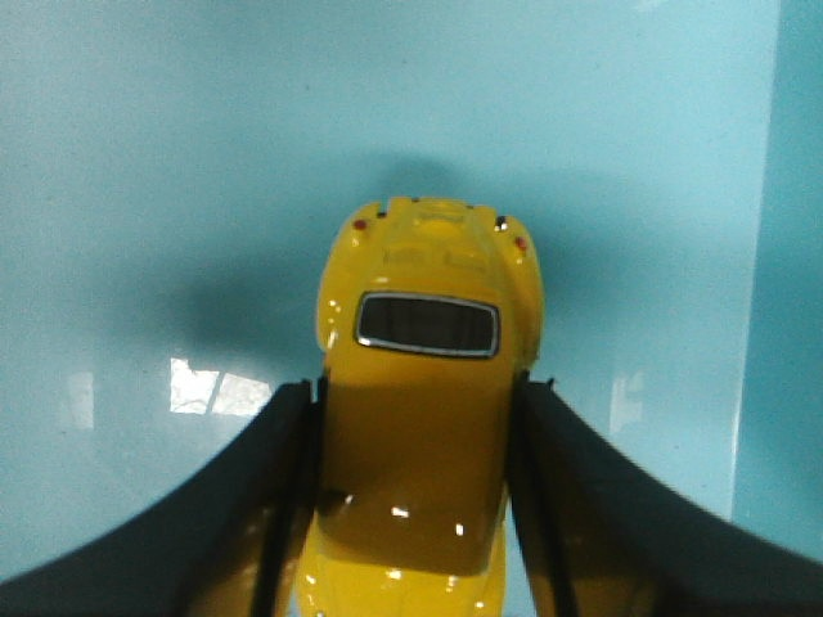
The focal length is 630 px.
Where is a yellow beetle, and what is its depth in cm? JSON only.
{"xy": [430, 305], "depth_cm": 11.4}
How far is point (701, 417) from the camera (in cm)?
19.5
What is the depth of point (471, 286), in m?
0.115
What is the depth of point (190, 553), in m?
0.066
